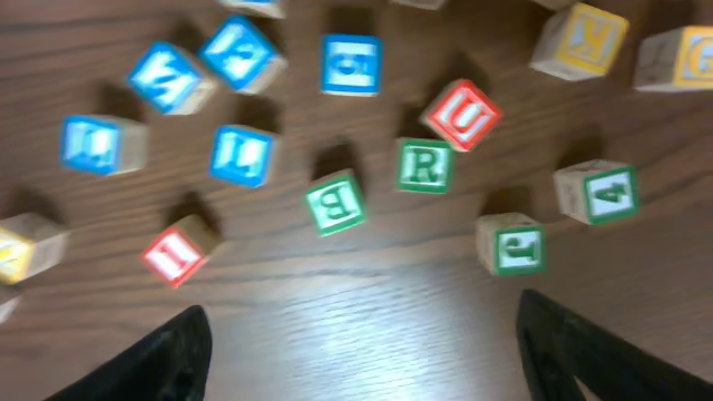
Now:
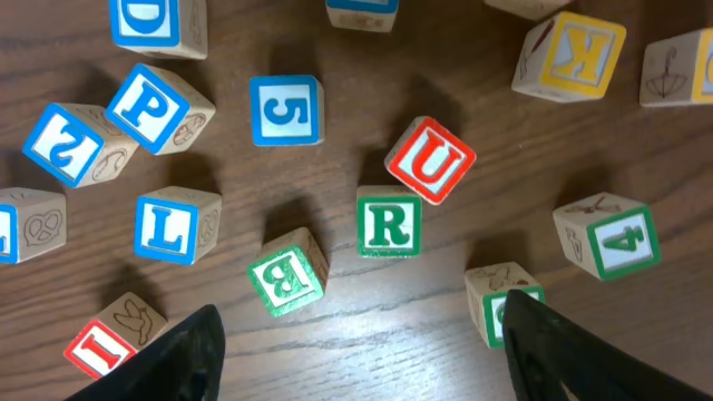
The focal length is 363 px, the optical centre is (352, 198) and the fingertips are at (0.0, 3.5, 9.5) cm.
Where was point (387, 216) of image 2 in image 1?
[424, 158]
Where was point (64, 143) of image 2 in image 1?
[162, 76]
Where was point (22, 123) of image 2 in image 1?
[119, 59]
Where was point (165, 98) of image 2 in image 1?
[254, 45]
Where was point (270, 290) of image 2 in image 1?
[322, 212]
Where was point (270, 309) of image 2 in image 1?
[319, 229]
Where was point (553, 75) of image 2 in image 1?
[567, 53]
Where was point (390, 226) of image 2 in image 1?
[425, 166]
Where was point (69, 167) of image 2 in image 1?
[162, 97]
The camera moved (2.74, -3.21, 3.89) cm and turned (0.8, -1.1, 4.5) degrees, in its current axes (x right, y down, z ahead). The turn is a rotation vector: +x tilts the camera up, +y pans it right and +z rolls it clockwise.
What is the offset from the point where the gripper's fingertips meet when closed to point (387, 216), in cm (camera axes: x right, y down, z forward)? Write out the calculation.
In image 1: (424, 158)
Lens distortion: small
Without the rotation = (424, 158) rotated by (-0.8, 1.1, -4.5) degrees = (428, 157)
Shift in y = 157 - 216 = -59 px
Pixels from centre = 157 - 198 = -41 px
Depth = (focal length × move down - pixels from centre × move ahead) / shift = (363 × (-3.21) - (-41) × 3.89) / (-59) = (-1165.23 - (-159.49)) / (-59) = -1005.74 / (-59) = 17.0 cm
Right of the camera = (x - centre x) × depth / focal length = (387 - 352) × 17.0 / 363 = 1.6 cm
Down from the camera = (y - centre y) × depth / focal length = (216 - 198) × 17.0 / 363 = 0.8 cm
Offset = (right, down, depth) - fingertips = (1.6, 0.8, 17.0) - (0.0, 3.5, 9.5) = (1.6, -2.7, 7.5) cm
Would the fingertips close on that exact spot? no
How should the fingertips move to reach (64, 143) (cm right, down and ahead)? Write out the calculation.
In image 1: (162, 76)
Lens distortion: small
Without the rotation = (162, 76) rotated by (-0.8, 1.1, -4.5) degrees = (163, 98)
Shift in x = 163 - 64 = 99 px
Pixels from centre = 163 - 352 = -189 px
Depth = (focal length × move right - pixels from centre × move ahead) / shift = (363 × 2.74 - (-189) × 3.89) / 99 = (994.62 - (-735.21)) / 99 = 1729.83 / 99 = 17.5 cm
Right of the camera ≈ -14.1 cm
Down from the camera ≈ -2.7 cm
Offset = (right, down, depth) - fingertips = (-14.1, -2.7, 17.5) - (0.0, 3.5, 9.5) = (-14.1, -6.2, 8.0) cm
Would the fingertips close on that exact spot? no
